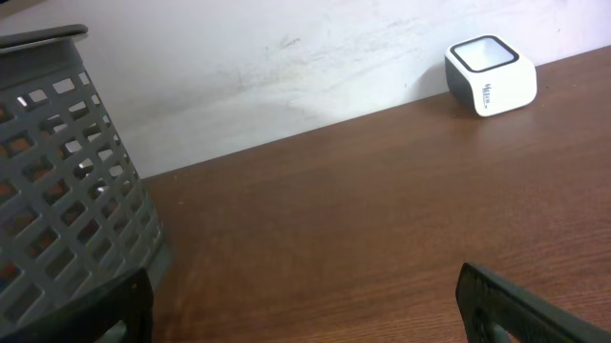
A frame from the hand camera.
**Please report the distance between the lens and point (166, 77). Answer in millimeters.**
584

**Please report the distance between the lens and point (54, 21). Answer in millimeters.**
543

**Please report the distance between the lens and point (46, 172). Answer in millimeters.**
259

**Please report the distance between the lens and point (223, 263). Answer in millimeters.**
371

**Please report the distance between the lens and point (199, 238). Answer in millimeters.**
430

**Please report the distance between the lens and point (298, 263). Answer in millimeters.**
333

